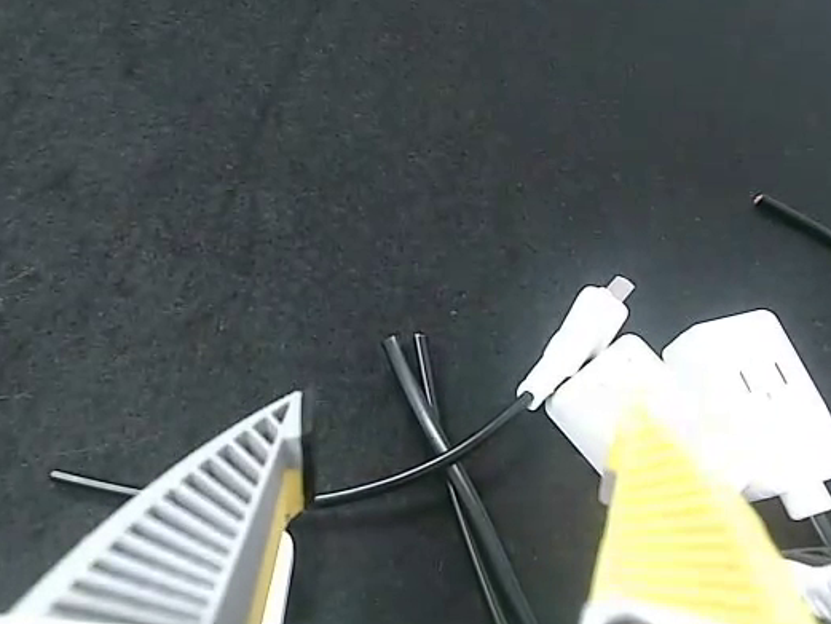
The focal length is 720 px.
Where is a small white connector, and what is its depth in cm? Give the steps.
Position in the image: (581, 340)
Endpoints: (557, 330), (594, 355)
Size in pixels = √((594 - 557)² + (355 - 330)²) = 45 px
Real size ≈ 1.2 cm
Depth = focal length · real size / size in pixels = 720 · 1.2 / 45 = 19.2 cm
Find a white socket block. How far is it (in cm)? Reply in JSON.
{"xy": [748, 394], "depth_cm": 20.0}
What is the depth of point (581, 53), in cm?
28.9
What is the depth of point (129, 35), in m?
0.260
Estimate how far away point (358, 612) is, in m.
0.177
